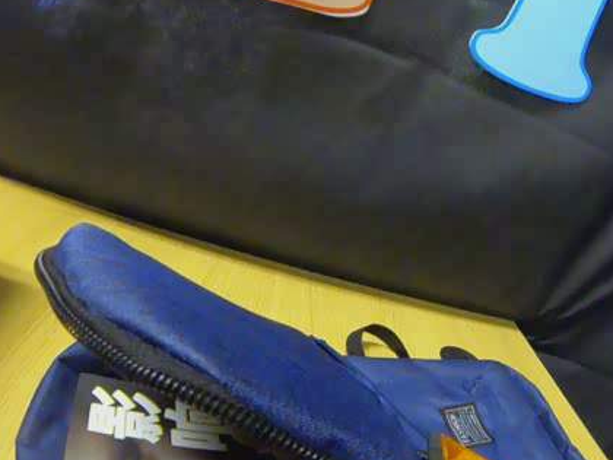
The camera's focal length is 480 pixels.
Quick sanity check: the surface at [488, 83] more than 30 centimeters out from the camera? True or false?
True
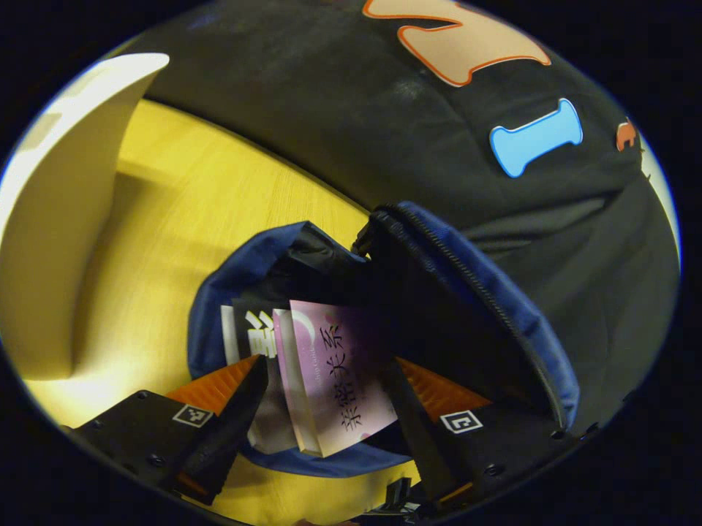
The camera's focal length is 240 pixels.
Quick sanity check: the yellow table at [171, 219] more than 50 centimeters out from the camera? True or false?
False
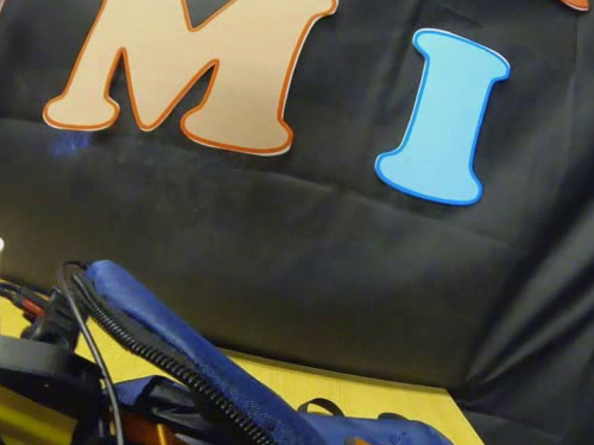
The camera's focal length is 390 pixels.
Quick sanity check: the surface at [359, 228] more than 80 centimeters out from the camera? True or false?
False
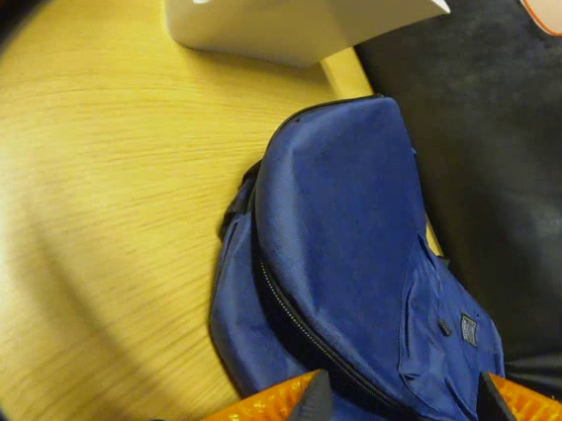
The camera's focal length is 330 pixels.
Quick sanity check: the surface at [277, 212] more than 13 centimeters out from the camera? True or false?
True
